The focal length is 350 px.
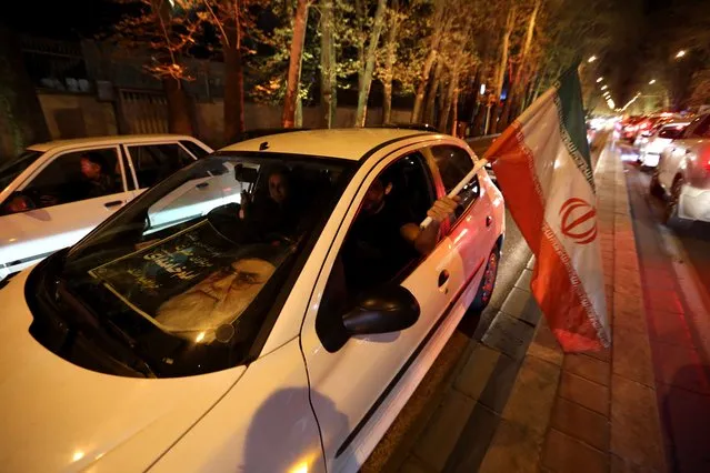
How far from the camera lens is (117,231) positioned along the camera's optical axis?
221 cm

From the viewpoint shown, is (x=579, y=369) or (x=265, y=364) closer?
(x=265, y=364)

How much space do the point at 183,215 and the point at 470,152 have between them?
8.80 feet

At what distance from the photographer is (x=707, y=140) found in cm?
558

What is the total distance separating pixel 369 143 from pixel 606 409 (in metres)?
2.49

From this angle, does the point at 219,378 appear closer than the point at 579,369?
Yes

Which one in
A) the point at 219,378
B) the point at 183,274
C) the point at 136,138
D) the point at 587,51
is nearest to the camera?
the point at 219,378

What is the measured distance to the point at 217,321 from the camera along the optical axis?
1.51 meters

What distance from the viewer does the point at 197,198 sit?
2902 mm

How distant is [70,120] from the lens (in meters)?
9.31

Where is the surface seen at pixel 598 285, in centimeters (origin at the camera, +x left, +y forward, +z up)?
(-162, 234, -33)

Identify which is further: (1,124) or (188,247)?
(1,124)

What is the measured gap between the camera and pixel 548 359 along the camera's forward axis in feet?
9.71

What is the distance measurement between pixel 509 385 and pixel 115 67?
45.3 feet

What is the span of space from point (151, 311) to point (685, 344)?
4330mm

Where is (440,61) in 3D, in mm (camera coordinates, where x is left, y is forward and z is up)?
(-3792, 15586, 7757)

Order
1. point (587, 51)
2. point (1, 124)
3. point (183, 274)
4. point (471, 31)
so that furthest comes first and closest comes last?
point (587, 51), point (471, 31), point (1, 124), point (183, 274)

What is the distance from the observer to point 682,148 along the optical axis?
6.40 meters

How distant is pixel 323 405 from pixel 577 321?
1942 mm

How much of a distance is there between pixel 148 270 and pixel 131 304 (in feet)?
1.16

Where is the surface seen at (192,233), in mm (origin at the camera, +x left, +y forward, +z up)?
(1107, 2400, 19)

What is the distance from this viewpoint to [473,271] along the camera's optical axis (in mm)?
2855

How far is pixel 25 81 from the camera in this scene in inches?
241
